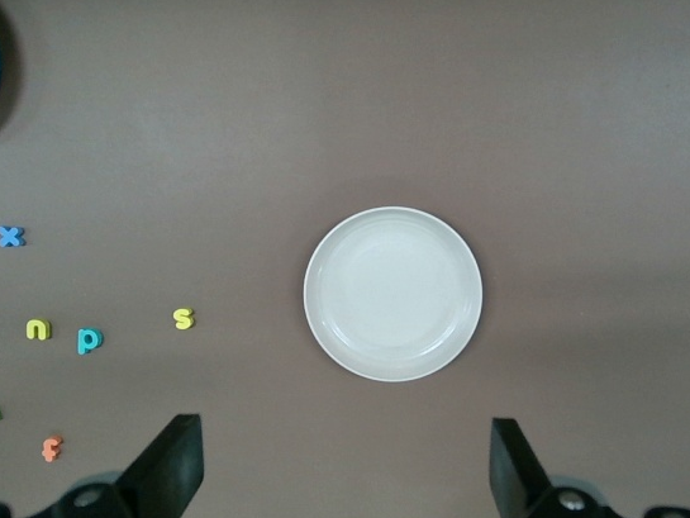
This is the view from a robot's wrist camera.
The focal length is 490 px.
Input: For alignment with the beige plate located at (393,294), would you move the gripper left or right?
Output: right
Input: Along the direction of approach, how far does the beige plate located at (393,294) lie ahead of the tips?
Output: 0.396 m
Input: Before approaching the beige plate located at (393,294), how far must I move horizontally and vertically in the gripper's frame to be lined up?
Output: 0.026 m to the right; 0.037 m down
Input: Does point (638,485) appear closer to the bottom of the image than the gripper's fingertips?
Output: yes
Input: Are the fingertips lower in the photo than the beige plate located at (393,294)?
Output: yes
